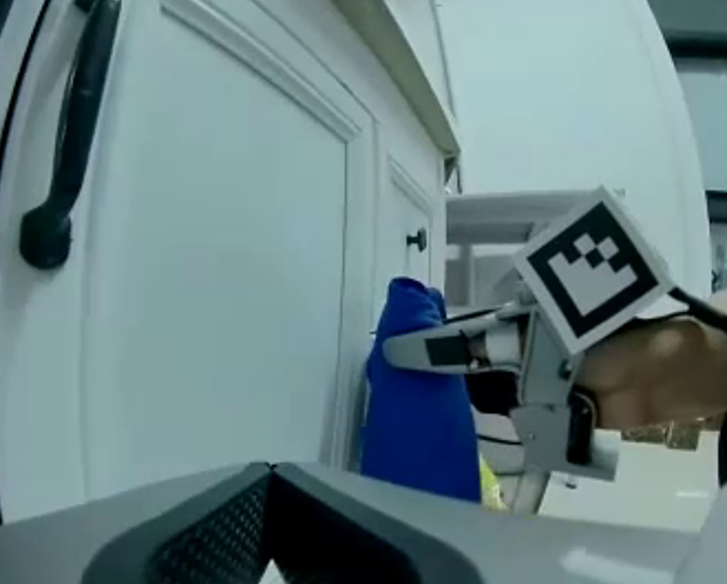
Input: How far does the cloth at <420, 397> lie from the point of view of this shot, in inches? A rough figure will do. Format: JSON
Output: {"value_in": 10}
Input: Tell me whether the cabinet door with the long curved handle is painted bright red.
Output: No, it's white.
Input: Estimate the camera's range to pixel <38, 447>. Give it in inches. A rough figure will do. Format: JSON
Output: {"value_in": 3}
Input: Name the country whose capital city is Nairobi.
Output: Nairobi is the capital of Kenya.
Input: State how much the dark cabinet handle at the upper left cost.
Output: I can't tell what the handle cost from a photo.
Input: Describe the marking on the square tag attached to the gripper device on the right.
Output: It has a black-and-white blocky pattern inside a thick black square border, like a fiducial marker.
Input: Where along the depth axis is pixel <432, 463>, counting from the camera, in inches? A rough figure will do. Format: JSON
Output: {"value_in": 10}
